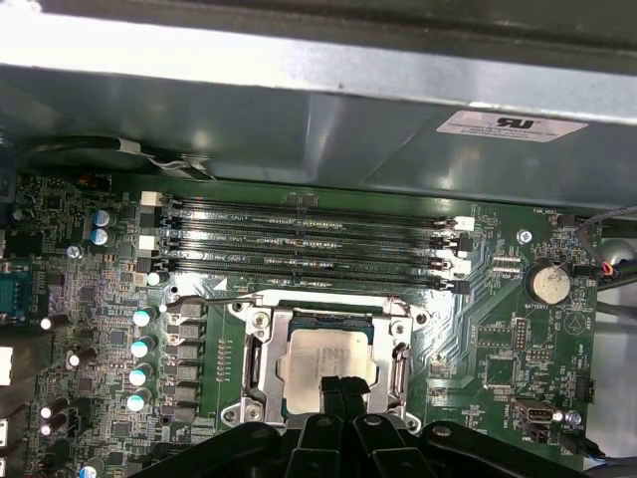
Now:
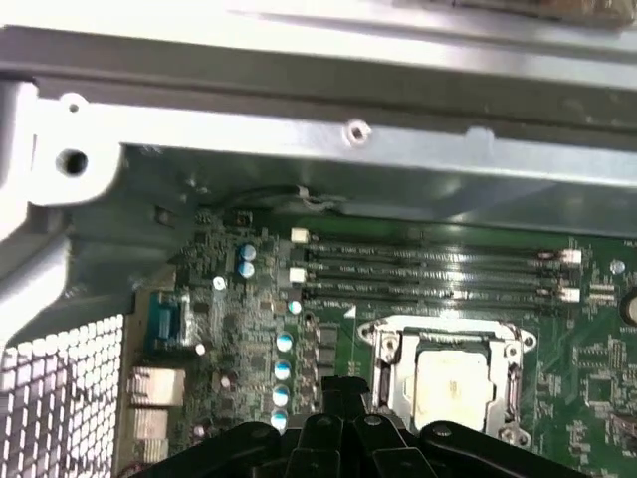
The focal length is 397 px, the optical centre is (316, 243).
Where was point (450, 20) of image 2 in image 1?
out of view
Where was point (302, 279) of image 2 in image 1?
[155, 247]
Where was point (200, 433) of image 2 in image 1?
[46, 415]
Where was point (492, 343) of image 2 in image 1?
[376, 320]
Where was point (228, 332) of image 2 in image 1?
[86, 305]
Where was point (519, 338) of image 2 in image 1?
[408, 314]
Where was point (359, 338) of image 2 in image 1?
[230, 313]
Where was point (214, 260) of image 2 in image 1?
[69, 227]
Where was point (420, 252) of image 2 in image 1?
[298, 219]
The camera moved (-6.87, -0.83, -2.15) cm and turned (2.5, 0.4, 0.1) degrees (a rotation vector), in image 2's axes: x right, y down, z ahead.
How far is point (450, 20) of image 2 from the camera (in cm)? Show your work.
In image 1: out of view, so can't triangulate
Depth ≈ 25.5 cm
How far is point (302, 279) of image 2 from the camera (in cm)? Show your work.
In image 1: (155, 247)
Lens distortion: small
With the camera's turn undone = (155, 247) rotated by (-2.5, -0.4, -0.1) degrees = (152, 265)
Disparity in x = 152 - 302 = -150 px
Pixels from centre = 152 - 316 = -164 px
Depth = (focal length · move right - pixels from centre · move ahead) / disparity = (397 · (-6.87) - (-164) · (-2.15)) / (-150) = (-2727.39 - 352.6) / (-150) = -3079.99 / (-150) = 20.5 cm
